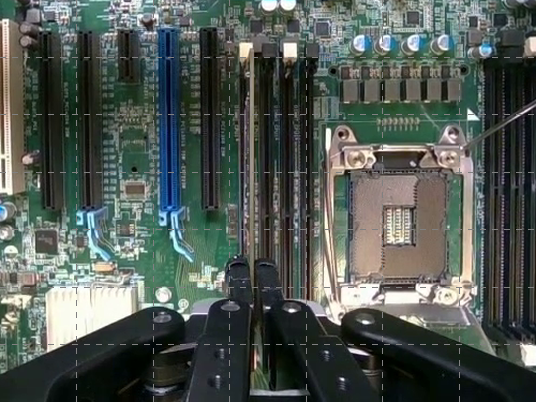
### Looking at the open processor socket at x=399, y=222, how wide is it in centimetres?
Approx. 7.7 cm

